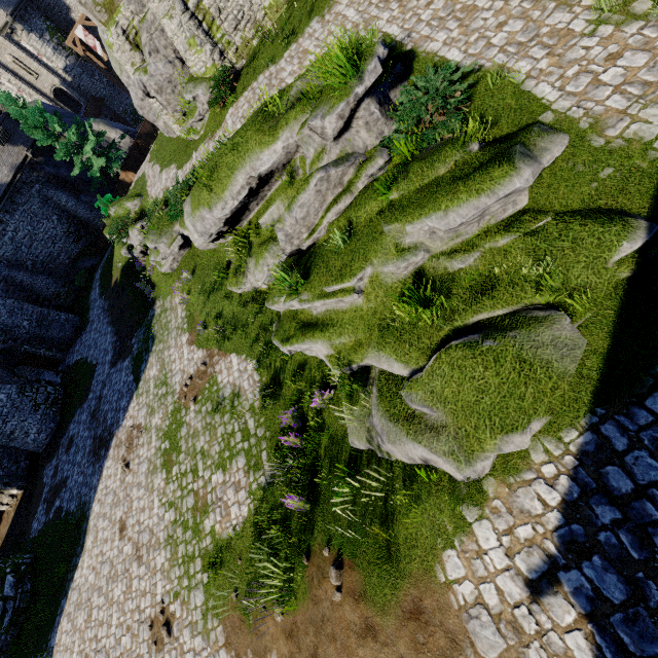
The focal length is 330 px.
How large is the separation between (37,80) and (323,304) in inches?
2139

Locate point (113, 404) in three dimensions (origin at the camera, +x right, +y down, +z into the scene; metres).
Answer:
(-11.90, 4.17, 18.17)

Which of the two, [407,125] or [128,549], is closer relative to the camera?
[407,125]

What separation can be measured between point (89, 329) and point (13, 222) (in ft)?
45.6

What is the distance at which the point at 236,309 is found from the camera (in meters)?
13.7

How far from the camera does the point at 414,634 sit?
4848 mm

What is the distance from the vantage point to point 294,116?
882 cm

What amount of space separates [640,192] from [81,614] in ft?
70.1

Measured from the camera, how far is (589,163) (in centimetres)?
541

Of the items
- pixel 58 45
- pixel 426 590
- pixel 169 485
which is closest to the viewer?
pixel 426 590

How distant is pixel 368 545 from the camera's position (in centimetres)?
557

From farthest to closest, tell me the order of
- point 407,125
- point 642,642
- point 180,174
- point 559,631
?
point 180,174 > point 407,125 > point 559,631 > point 642,642

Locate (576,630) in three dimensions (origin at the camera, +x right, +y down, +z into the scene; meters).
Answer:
(2.87, 3.50, 3.81)

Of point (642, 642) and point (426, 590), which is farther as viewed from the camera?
point (426, 590)

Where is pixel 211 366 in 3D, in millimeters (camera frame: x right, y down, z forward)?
(-4867, 1551, 13602)

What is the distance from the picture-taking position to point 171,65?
53.5ft

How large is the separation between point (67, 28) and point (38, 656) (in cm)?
5910

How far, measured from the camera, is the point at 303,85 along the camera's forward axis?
9.73 metres

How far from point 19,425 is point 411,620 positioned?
28128 mm

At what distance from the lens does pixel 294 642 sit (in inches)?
275

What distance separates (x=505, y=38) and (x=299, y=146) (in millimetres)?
5273

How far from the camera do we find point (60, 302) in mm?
32719

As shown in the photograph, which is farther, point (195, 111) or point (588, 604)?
point (195, 111)
